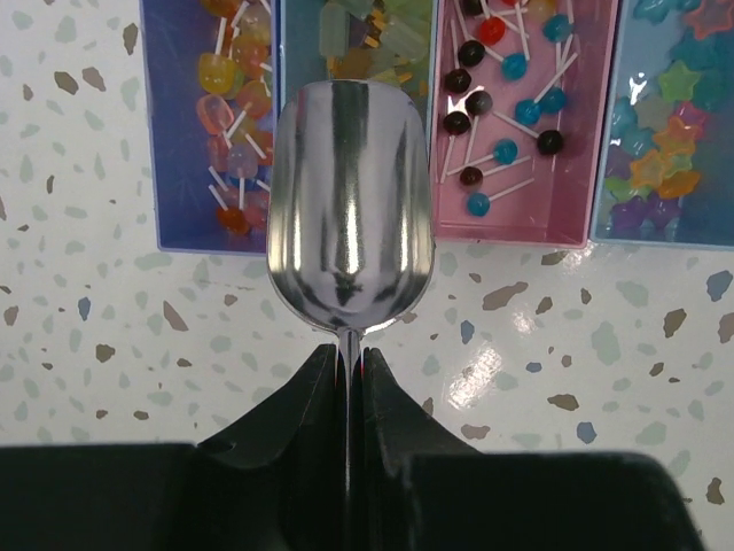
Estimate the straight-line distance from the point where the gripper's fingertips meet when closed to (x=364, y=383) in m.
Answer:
0.03

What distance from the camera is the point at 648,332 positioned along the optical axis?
0.898 feet

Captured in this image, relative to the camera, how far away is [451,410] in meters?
0.31

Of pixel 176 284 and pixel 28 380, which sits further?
pixel 28 380

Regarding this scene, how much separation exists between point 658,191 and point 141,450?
283mm

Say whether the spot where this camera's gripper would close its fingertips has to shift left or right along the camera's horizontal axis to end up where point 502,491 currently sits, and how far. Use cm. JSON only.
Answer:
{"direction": "right", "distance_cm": 1.7}

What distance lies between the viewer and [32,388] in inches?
14.81

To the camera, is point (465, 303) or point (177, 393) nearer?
point (465, 303)

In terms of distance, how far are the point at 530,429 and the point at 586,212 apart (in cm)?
16.6

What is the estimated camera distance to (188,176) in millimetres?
258

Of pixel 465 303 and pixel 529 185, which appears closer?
pixel 529 185

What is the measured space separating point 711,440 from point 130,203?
423 mm

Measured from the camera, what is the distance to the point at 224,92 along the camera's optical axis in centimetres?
26.9

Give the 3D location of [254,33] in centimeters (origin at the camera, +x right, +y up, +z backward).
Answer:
(-7.0, 14.2, -25.7)

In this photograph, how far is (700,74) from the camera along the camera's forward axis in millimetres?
233

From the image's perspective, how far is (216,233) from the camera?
10.87 inches

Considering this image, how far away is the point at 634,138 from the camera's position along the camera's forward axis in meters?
0.25

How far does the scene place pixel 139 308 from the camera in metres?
0.34

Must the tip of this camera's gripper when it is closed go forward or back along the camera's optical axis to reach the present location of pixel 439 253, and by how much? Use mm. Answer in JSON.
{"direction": "forward", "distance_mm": 140}

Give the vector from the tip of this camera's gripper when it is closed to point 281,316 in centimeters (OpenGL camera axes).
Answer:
(-5.8, -0.2, -17.0)

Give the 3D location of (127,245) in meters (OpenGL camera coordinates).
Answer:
(-0.183, 0.025, -0.330)

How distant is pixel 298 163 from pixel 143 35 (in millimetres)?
162

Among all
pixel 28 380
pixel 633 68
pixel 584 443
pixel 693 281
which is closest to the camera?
pixel 633 68

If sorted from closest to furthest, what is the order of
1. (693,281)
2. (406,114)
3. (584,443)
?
(406,114)
(693,281)
(584,443)

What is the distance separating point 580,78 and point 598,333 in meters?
0.15

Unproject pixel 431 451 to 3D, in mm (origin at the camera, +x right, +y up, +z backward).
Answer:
(9, -28, -73)

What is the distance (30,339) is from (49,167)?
0.474 feet
